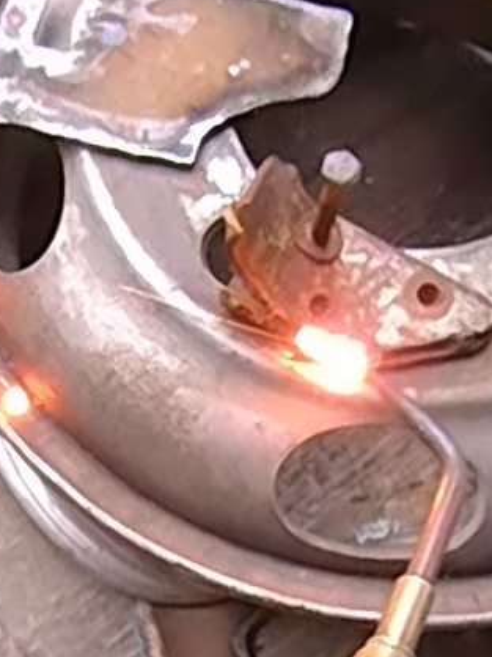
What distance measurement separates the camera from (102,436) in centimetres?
43.4

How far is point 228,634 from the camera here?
1.895ft

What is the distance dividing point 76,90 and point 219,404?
0.149m

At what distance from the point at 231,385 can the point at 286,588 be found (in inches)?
3.27

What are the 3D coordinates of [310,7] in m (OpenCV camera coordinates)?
(0.027, -0.140, 0.484)

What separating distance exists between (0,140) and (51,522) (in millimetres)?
206

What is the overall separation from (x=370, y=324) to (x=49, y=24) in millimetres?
202

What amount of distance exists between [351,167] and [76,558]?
0.965 ft

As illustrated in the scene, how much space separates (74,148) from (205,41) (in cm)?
7.4

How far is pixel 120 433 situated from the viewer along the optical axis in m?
0.430

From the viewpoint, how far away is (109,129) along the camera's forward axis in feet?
1.470

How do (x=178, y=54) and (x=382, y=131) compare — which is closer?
(x=178, y=54)

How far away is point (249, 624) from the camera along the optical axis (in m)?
0.580

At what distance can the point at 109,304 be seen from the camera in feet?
1.419

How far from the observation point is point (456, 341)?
0.421 meters

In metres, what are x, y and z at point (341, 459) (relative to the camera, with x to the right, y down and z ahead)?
(0.055, 0.077, 0.632)

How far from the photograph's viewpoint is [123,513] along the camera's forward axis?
42.6cm

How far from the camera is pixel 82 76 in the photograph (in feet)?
1.512

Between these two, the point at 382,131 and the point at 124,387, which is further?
the point at 382,131

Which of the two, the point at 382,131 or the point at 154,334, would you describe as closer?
the point at 154,334

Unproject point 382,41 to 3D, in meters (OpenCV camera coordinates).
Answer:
(0.090, -0.192, 0.747)
